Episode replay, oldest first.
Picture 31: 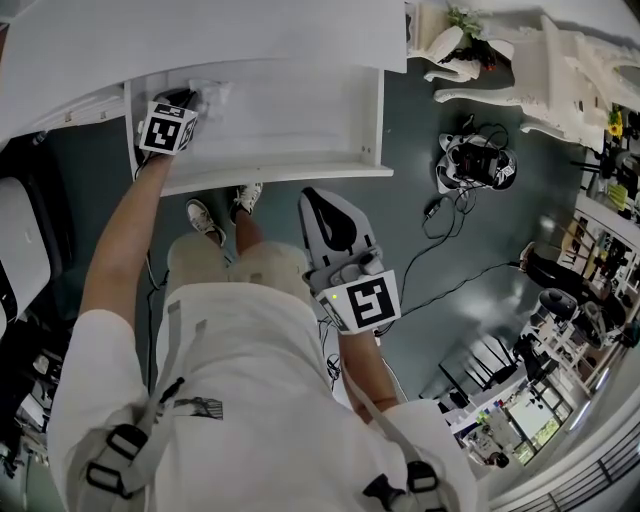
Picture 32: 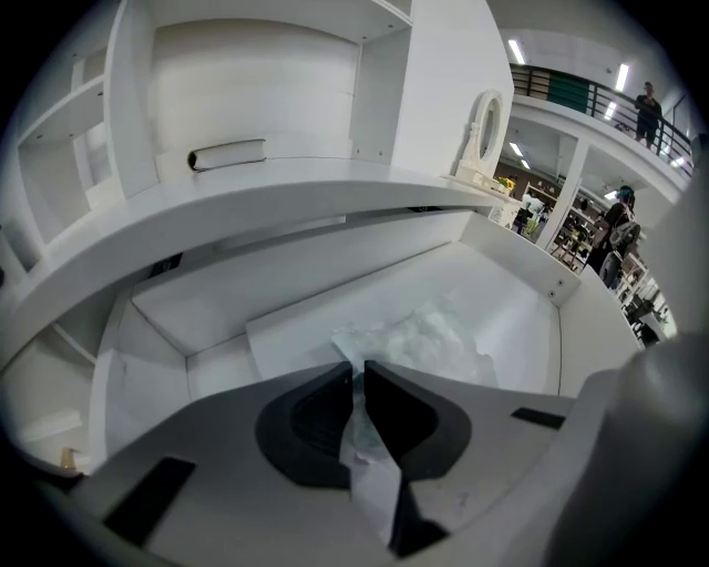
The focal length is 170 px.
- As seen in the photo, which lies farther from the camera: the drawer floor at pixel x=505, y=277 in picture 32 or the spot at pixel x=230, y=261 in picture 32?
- The drawer floor at pixel x=505, y=277 in picture 32.
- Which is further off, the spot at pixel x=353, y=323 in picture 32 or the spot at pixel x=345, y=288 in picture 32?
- The spot at pixel x=345, y=288 in picture 32.
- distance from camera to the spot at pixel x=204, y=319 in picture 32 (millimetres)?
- 102 mm.
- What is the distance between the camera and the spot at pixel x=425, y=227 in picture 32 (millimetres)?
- 235 mm.
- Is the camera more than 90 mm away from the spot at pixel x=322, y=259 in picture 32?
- Yes.
